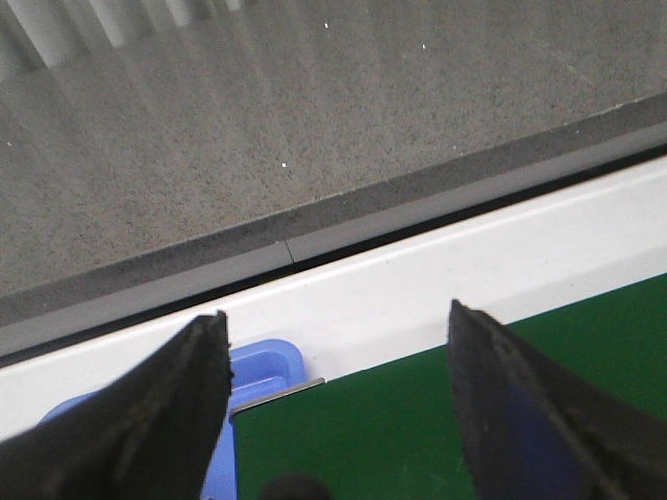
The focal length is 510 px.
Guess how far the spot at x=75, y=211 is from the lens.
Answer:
61.2 cm
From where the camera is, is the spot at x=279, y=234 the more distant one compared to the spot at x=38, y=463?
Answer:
Yes
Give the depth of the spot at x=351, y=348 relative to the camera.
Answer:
50.2 cm
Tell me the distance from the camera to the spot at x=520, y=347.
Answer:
9.2 cm
